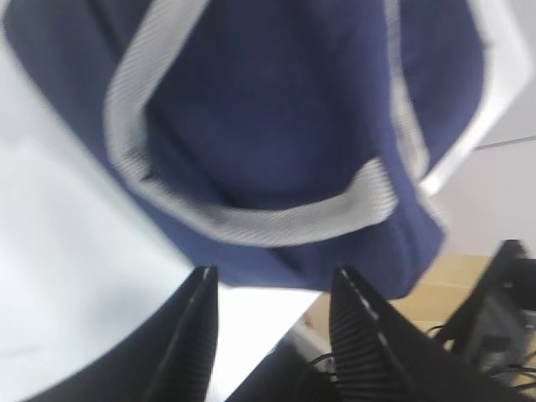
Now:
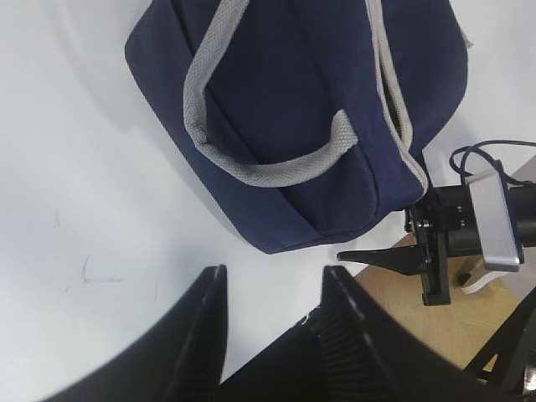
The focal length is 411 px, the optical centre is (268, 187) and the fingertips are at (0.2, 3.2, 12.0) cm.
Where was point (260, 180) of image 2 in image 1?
[238, 234]
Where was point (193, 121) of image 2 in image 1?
[128, 147]
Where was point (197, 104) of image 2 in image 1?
[132, 125]
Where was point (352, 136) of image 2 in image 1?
[389, 199]
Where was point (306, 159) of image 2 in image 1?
[308, 213]
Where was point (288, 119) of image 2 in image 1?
[277, 154]
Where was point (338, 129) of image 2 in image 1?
[370, 188]
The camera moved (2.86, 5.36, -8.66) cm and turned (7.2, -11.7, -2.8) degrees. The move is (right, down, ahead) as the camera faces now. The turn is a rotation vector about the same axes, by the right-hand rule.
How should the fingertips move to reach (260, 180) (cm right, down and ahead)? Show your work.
Match in image 1: (238, 234)
Lens distortion: small
With the camera's turn undone = (238, 234) rotated by (-7.2, 11.7, 2.8) degrees = (319, 288)
Parallax in y = 288 − 180 = 108 px
Pixels from centre = 288 − 187 = 101 px
Depth = (focal length × move down − pixels from centre × move ahead) / parallax = (411 × 5.36 − 101 × (-8.66)) / 108 = (2202.96 − (-874.66)) / 108 = 3077.62 / 108 = 28.5 cm
Right of the camera = (x − centre x) × depth / focal length = (260 − 268) × 28.5 / 411 = -0.6 cm
Down from the camera = (y − centre y) × depth / focal length = (180 − 187) × 28.5 / 411 = -0.5 cm
Offset = (right, down, depth) − fingertips = (-0.6, -0.5, 28.5) − (0.2, 3.2, 12.0) = (-0.8, -3.7, 16.5) cm
Is that point where the fingertips would close? no
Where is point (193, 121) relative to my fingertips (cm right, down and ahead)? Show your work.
Match in image 1: (128, 147)
Lens distortion: small
With the camera's turn undone = (128, 147) rotated by (-7.2, 11.7, 2.8) degrees = (218, 195)
Parallax in y = 195 − 121 = 74 px
Pixels from centre = 195 − 187 = 8 px
Depth = (focal length × move down − pixels from centre × move ahead) / parallax = (411 × 5.36 − 8 × (-8.66)) / 74 = (2202.96 − (-69.28)) / 74 = 2272.24 / 74 = 30.7 cm
Right of the camera = (x − centre x) × depth / focal length = (193 − 268) × 30.7 / 411 = -5.6 cm
Down from the camera = (y − centre y) × depth / focal length = (121 − 187) × 30.7 / 411 = -4.9 cm
Offset = (right, down, depth) − fingertips = (-5.6, -4.9, 30.7) − (0.2, 3.2, 12.0) = (-5.8, -8.1, 18.7) cm
Is that point where the fingertips would close? no
